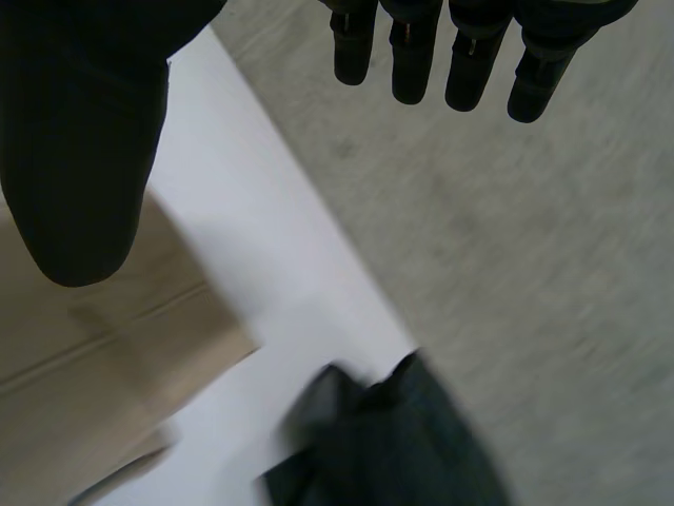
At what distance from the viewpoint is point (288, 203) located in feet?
1.61

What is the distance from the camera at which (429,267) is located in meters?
0.61

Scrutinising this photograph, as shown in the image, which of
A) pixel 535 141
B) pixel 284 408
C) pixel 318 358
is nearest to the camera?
pixel 284 408

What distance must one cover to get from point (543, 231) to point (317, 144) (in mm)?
340

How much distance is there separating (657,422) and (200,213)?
664mm

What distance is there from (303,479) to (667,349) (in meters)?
0.57

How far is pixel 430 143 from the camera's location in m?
0.58

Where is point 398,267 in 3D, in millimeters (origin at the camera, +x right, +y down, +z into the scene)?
(97, 27, 622)

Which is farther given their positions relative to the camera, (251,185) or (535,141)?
(535,141)

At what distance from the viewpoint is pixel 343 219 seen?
2.061 feet

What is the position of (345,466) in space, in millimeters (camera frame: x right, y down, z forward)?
(6, 109, 208)

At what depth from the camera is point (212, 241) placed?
311mm

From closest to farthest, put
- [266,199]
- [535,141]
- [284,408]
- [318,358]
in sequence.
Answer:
1. [284,408]
2. [318,358]
3. [266,199]
4. [535,141]

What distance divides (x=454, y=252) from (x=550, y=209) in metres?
0.14

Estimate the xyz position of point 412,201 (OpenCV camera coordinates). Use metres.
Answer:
(0.113, -0.068, 0.598)

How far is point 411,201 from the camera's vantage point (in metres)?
0.60

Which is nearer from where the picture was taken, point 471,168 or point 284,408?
point 284,408

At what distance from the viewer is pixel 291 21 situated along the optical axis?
590 millimetres

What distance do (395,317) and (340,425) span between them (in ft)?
1.41

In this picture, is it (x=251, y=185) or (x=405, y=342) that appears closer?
(x=251, y=185)

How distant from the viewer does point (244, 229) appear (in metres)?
0.36

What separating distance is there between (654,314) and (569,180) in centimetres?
21.2

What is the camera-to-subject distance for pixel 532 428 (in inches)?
24.37
